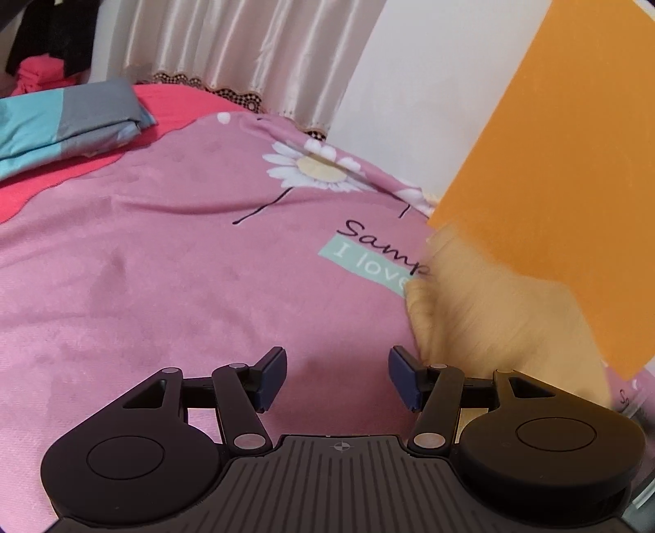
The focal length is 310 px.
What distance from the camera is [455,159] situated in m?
0.444

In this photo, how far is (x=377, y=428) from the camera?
0.216 meters

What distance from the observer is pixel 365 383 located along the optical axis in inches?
9.54

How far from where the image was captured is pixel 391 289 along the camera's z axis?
1.100ft

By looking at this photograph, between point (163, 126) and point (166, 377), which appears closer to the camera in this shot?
point (166, 377)

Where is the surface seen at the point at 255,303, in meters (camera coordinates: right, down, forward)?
(-0.073, 0.020, 0.255)

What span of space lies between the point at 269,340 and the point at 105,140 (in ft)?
1.085

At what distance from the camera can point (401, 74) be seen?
410 mm

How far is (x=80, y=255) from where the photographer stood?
7.52 inches

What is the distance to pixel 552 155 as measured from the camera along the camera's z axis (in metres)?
0.346

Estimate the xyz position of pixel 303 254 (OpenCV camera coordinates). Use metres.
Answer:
(-0.040, -0.026, 0.320)

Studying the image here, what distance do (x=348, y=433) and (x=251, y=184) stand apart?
30.0cm

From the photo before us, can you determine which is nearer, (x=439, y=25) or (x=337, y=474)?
(x=337, y=474)

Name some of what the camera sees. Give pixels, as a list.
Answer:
- tan knit garment (483, 303)

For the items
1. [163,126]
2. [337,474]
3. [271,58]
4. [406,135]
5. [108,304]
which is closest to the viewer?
[337,474]

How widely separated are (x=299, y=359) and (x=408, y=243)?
242mm

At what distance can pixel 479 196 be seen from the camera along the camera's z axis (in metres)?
0.426

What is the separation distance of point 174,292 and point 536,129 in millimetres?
492
